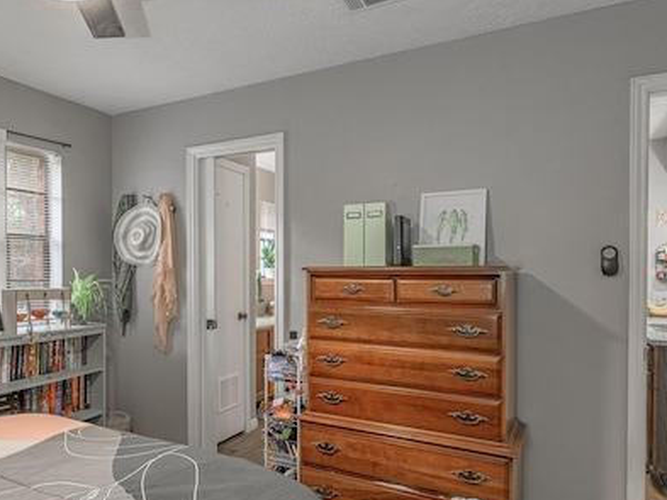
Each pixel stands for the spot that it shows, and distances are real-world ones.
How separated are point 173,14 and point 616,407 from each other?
2.90 meters

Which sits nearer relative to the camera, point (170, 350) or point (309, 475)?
point (309, 475)

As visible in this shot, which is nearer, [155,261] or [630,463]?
[630,463]

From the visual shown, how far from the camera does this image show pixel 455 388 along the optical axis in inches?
99.0

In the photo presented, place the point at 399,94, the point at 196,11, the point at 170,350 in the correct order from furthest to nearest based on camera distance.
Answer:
the point at 170,350, the point at 399,94, the point at 196,11

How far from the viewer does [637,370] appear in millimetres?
2698

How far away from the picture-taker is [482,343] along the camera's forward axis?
2.47 meters

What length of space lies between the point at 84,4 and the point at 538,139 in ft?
7.44

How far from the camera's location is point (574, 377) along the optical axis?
2.80 meters

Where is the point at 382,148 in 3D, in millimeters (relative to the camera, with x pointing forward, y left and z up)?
(3201, -281, 620)

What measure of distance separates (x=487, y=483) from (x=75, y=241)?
123 inches

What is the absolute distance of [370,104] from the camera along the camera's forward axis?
3.23m

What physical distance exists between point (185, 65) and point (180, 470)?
2.47m

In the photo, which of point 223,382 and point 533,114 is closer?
point 533,114

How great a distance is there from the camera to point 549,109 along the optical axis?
2.84 meters

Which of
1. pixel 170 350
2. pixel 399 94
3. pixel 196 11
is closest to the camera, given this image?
pixel 196 11

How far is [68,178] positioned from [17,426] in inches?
90.3

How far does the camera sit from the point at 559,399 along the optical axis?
2826 millimetres

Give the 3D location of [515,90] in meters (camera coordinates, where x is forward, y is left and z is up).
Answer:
(2.91, -0.95, 0.85)

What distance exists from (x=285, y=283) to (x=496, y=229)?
4.35 ft

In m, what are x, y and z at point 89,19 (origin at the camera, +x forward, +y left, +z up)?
(1.80, 0.91, 0.86)

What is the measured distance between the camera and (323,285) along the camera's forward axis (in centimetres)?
278

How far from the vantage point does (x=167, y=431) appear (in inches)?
152
